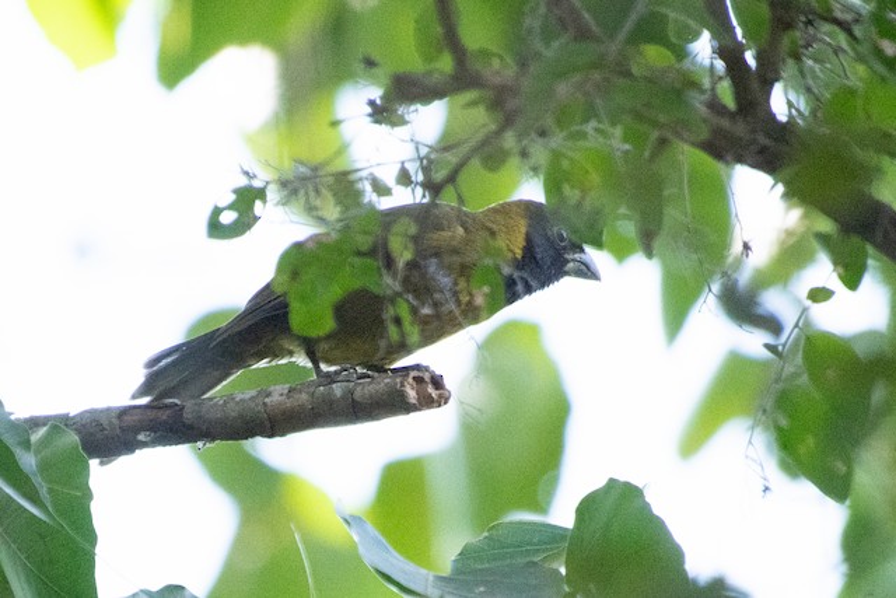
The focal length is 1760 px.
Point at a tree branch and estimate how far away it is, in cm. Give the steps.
Position in the image: (255, 412)
Opposite edges: (20, 420), (448, 391)
Apparent size = sqrt((448 - 20)**2 + (420 - 391)**2) = 429 px
Actual size ~ 18.0 cm
Distance = focal length * actual size / apparent size = 1760 * 18.0 / 429 = 73.8 cm
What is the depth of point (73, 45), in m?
0.577
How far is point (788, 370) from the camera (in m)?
0.460
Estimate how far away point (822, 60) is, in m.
0.517
